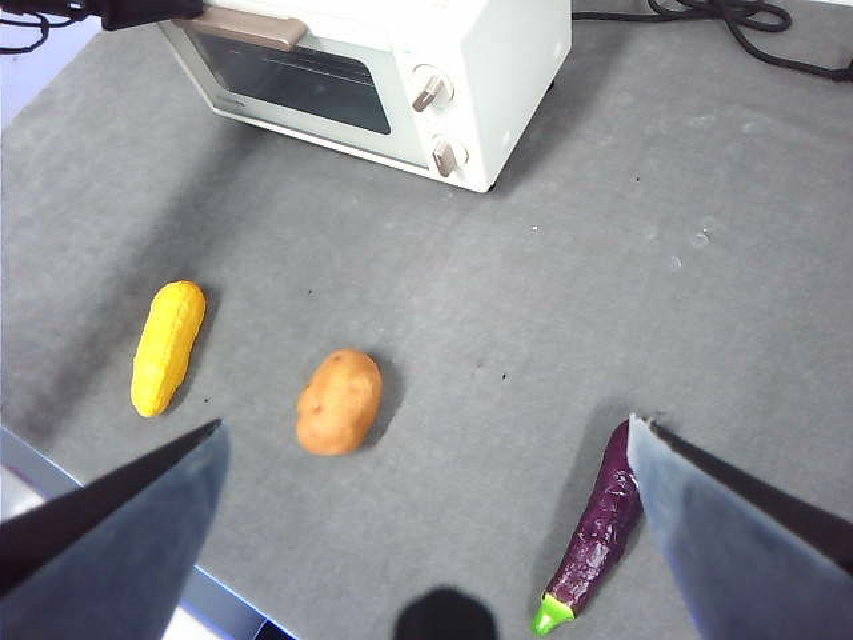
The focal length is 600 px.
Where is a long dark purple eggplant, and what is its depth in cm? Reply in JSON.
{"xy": [600, 527], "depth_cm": 42.0}
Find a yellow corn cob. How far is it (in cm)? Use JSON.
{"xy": [168, 347], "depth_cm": 55.6}
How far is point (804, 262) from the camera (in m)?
0.51
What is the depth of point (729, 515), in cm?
7.9
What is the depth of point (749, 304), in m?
0.50
